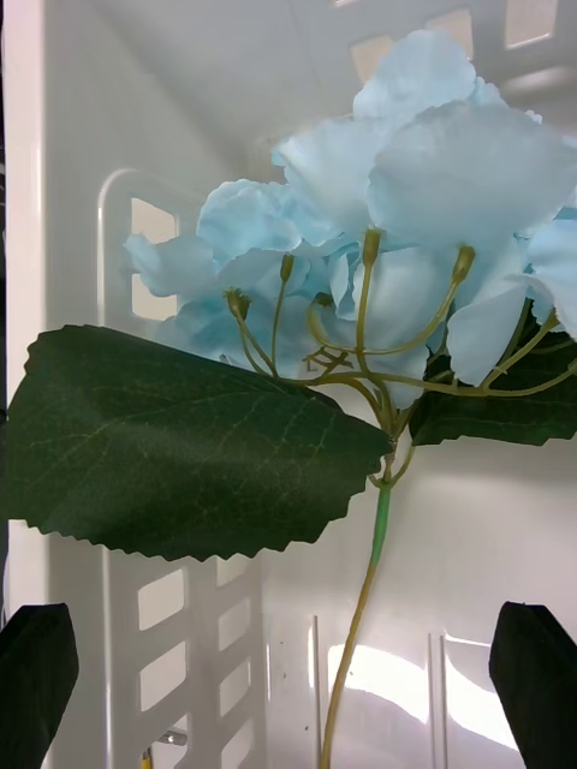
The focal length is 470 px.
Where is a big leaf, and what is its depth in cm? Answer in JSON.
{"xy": [99, 436], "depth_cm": 10.4}
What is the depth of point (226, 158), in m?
0.199
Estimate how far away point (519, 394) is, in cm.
13.1
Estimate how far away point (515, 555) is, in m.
0.166
